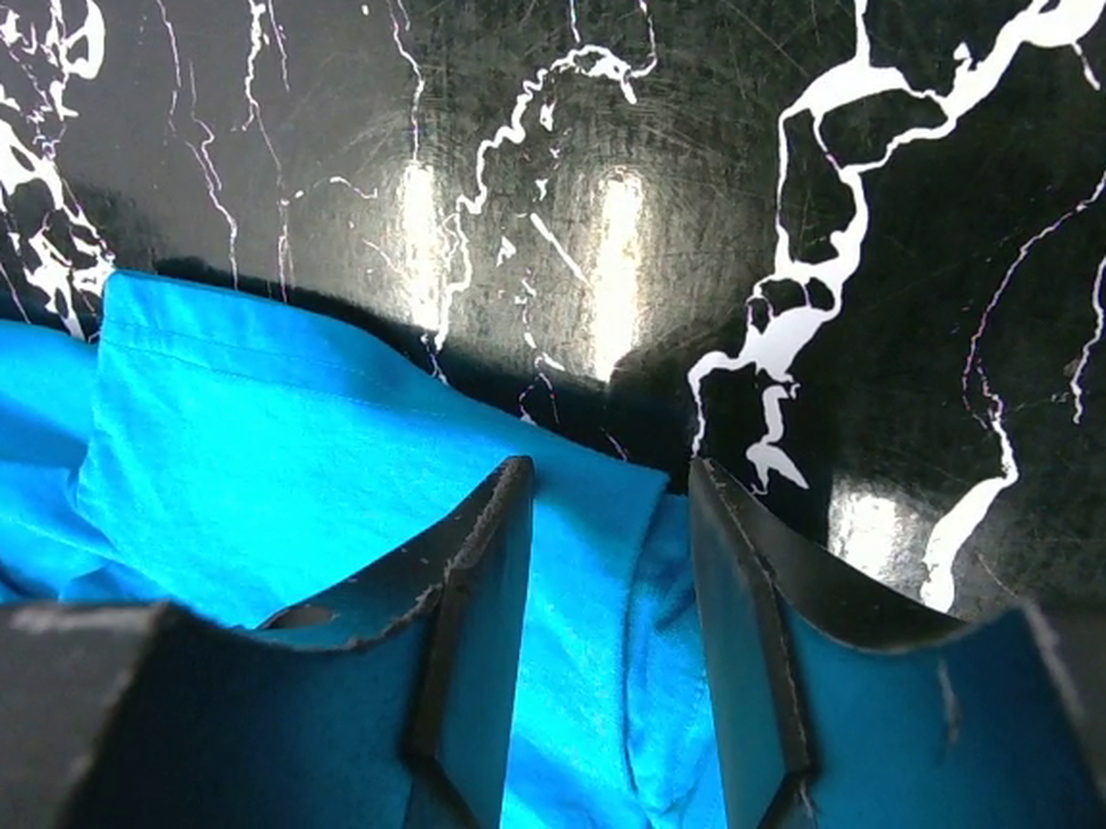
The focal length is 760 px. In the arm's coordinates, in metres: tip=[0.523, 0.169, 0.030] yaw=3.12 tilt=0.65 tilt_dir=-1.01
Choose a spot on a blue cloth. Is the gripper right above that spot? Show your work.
Blue cloth: at (239, 449)
Going straight down, the gripper lands at: (619, 462)
Gap right in the picture ~ -0.103 m
Gap up in the picture ~ -0.012 m
Picture right, in the arm's axes = (cos(yaw), sin(yaw)) = (cos(3.12), sin(3.12)) = (-1.000, 0.022)
Picture up, in the arm's axes = (-sin(yaw), cos(yaw)) = (-0.022, -1.000)
Move = gap right * picture right + gap up * picture up = -0.103 * (-1.000, 0.022) + (-0.012) * (-0.022, -1.000) = (0.103, 0.010) m
Goal = tip + move = (0.523, 0.169) + (0.103, 0.010) = (0.626, 0.179) m
Length of the move = sqrt(0.103**2 + 0.010**2) = 0.103 m
Lined up (within 0.02 m)? 0.103 >= 0.02, so no
